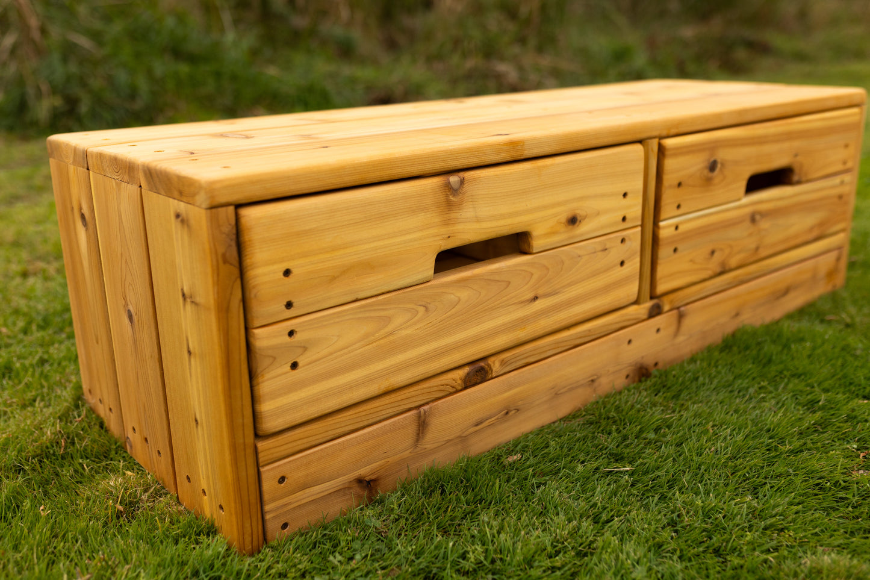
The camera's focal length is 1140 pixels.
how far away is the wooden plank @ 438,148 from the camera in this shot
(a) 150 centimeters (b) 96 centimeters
a
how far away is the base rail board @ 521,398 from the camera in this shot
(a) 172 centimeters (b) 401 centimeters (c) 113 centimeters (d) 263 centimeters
a
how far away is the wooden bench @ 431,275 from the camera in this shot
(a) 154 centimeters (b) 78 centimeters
a
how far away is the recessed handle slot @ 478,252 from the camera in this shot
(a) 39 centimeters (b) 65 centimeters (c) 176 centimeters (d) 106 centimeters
c
